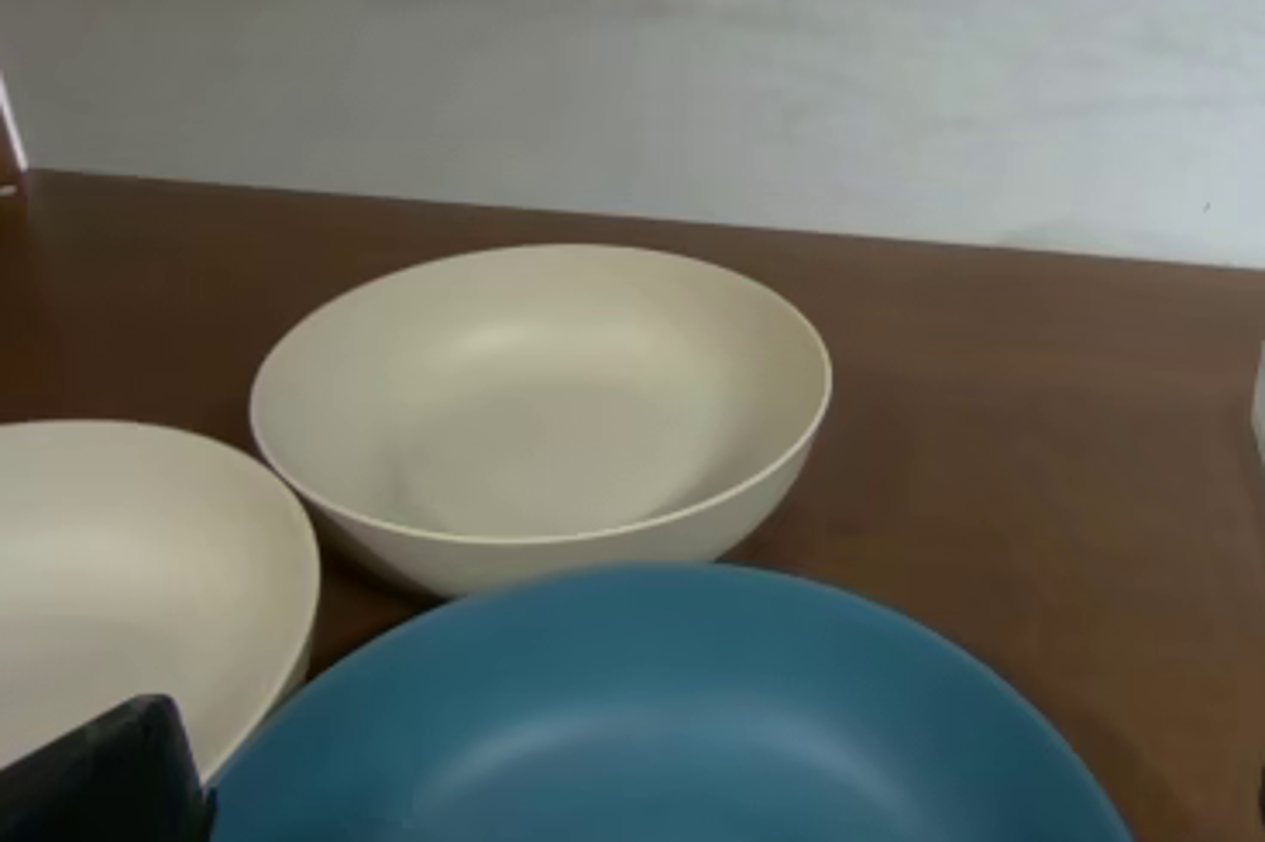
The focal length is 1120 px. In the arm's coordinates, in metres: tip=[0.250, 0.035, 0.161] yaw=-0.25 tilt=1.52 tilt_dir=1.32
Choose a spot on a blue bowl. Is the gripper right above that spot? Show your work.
Blue bowl: at (654, 768)
Spot straight below the gripper: below the picture
Gap right in the picture ≈ -0.017 m
Gap up in the picture ≈ 0.137 m
Picture right, in the arm's axes = (cos(yaw), sin(yaw)) = (cos(-0.25), sin(-0.25)) = (0.969, -0.247)
Picture up, in the arm's axes = (-sin(yaw), cos(yaw)) = (0.247, 0.969)
Move = gap right * picture right + gap up * picture up = -0.017 * (0.969, -0.247) + 0.137 * (0.247, 0.969) = (0.017, 0.137) m
New position = tip + move = (0.250, 0.035) + (0.017, 0.137) = (0.267, 0.172) m
Length of the move = sqrt(0.017^2 + 0.137^2) = 0.138 m
Lined up (within 0.02 m)? 0.138 >= 0.02, so no
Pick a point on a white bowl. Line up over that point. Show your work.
White bowl: at (541, 410)
Spot straight below the gripper: below the picture
Gap right in the picture ≈ -0.077 m
Gap up in the picture ≈ 0.322 m
Picture right, in the arm's axes = (cos(yaw), sin(yaw)) = (cos(-0.25), sin(-0.25)) = (0.969, -0.247)
Picture up, in the arm's axes = (-sin(yaw), cos(yaw)) = (0.247, 0.969)
Move = gap right * picture right + gap up * picture up = -0.077 * (0.969, -0.247) + 0.322 * (0.247, 0.969) = (0.005, 0.331) m
New position = tip + move = (0.250, 0.035) + (0.005, 0.331) = (0.255, 0.366) m
Length of the move = sqrt(0.005^2 + 0.331^2) = 0.331 m
Already lined up (within 0.02 m)? 0.331 >= 0.02, so no
